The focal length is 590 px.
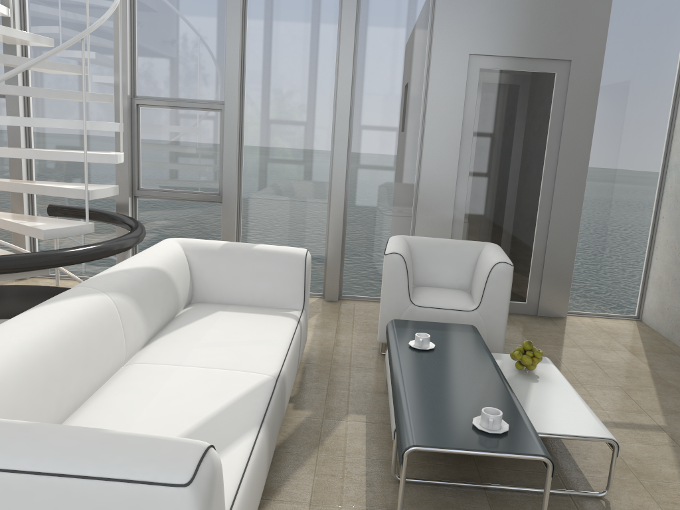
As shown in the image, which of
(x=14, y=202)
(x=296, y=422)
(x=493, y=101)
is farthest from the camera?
(x=14, y=202)

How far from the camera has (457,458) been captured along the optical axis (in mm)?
2692

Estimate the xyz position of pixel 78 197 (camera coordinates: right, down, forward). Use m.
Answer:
(-1.57, -0.35, 3.54)

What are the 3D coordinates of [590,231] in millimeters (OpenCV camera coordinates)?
(2121, -200, 4995)

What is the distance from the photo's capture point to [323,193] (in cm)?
503

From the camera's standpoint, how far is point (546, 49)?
4617 millimetres

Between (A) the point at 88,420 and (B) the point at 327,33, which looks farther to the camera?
(B) the point at 327,33

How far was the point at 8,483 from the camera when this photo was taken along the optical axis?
1.24m

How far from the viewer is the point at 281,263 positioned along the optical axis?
356 cm

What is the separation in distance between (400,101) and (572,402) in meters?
2.95

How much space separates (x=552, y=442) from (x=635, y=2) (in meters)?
3.61

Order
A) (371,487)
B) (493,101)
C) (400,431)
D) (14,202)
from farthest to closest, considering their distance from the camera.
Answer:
(14,202) > (493,101) > (371,487) > (400,431)

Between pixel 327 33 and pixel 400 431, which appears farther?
pixel 327 33

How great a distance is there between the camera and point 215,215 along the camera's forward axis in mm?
5110

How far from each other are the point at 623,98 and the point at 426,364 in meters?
3.29

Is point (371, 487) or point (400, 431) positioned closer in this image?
point (400, 431)

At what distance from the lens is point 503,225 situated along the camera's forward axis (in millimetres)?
4937

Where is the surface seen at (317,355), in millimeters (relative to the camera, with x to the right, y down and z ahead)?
(-145, 655, 3833)

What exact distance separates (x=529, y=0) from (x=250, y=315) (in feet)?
10.8

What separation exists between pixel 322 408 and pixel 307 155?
2497mm

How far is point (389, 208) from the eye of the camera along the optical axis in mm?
5032

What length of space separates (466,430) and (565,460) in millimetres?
889

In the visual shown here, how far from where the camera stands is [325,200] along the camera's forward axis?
16.5ft
